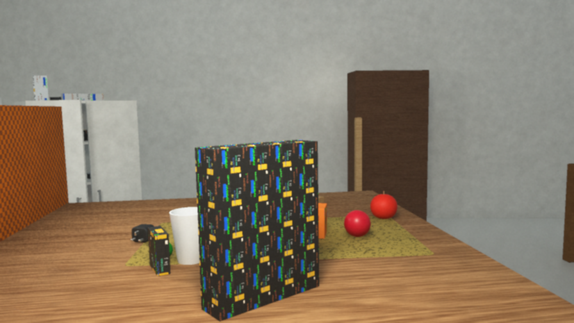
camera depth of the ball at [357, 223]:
111.4 centimeters
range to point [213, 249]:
69.8 centimeters
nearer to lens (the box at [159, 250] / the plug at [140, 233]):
The box
